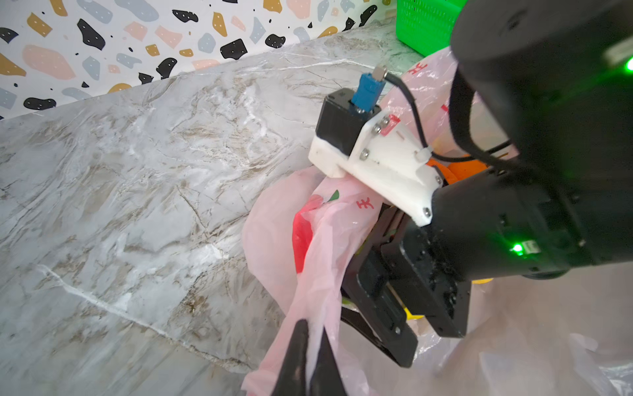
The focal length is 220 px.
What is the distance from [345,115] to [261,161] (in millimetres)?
229

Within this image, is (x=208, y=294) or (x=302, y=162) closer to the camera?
(x=208, y=294)

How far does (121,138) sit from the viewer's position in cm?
38.1

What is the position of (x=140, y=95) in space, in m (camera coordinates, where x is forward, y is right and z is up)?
(0.441, -0.341, 0.211)

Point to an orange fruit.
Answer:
(465, 169)

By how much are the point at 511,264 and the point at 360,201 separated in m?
0.080

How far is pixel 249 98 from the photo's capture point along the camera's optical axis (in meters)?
0.420

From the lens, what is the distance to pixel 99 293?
0.254 m

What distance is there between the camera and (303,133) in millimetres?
368

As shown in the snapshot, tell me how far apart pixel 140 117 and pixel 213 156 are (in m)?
0.186

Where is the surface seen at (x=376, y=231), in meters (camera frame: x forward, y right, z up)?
(0.134, 0.039, -0.013)

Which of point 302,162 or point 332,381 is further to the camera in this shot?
point 302,162

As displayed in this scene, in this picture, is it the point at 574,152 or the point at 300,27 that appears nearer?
the point at 574,152

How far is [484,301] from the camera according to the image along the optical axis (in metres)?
0.232

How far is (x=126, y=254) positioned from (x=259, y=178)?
0.614 ft

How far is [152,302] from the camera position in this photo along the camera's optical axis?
24.7 centimetres

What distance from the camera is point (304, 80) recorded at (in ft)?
1.447

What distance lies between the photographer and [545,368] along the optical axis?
8.00 inches
